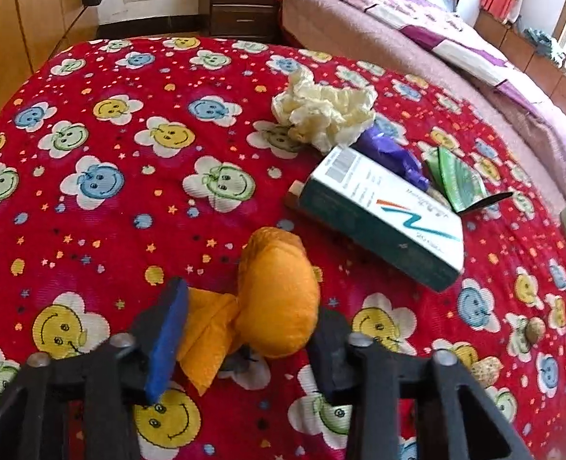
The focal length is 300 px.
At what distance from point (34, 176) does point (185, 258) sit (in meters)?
0.112

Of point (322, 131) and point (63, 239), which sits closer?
point (63, 239)

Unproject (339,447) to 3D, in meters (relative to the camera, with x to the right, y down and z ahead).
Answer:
(0.026, 0.088, 0.095)

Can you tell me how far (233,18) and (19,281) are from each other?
1638mm

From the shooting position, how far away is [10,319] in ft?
0.283

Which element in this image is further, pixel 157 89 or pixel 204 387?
pixel 157 89

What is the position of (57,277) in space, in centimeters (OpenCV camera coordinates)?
(-10.2, 2.4, 10.5)

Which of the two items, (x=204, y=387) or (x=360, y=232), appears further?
(x=360, y=232)

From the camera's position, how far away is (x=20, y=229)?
0.110m

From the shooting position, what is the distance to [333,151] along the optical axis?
0.153 m

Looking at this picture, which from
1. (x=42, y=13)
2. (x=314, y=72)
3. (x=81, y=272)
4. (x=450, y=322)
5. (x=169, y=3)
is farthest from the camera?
(x=169, y=3)

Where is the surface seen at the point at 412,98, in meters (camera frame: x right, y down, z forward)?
(0.148, -0.141, 0.282)

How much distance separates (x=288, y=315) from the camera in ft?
0.281

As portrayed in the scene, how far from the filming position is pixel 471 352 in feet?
0.425

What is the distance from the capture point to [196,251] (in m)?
0.132

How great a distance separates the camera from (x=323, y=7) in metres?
1.010

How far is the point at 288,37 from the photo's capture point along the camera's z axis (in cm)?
132.4

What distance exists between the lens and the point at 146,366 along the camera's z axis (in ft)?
0.223

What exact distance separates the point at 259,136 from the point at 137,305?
12.7 centimetres

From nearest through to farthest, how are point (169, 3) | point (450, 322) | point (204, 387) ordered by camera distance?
1. point (204, 387)
2. point (450, 322)
3. point (169, 3)

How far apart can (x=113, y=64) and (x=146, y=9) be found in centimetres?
167.4

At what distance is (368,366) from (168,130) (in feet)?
0.567

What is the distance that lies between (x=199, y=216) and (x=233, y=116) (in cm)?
8.9
